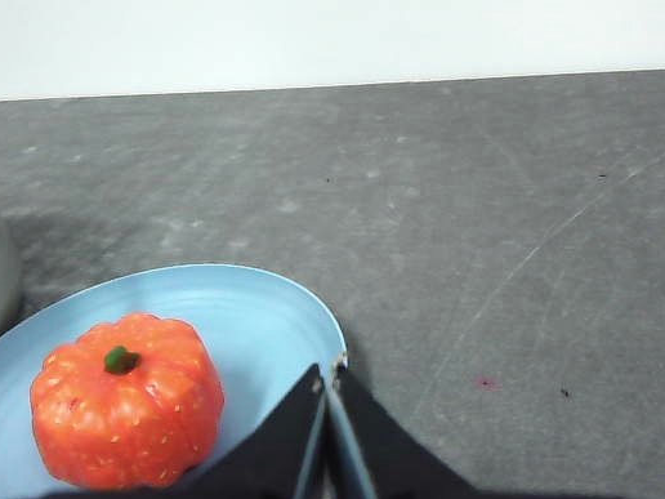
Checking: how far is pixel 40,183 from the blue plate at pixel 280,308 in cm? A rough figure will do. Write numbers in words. Thirty-six centimetres.
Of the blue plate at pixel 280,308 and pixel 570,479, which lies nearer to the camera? Pixel 570,479.
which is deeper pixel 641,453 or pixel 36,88 Pixel 36,88.
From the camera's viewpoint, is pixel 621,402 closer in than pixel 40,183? Yes.
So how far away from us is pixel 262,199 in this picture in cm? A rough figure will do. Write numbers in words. Forty-nine centimetres.
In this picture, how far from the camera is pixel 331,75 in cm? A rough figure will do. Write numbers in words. Seventy-seven centimetres.
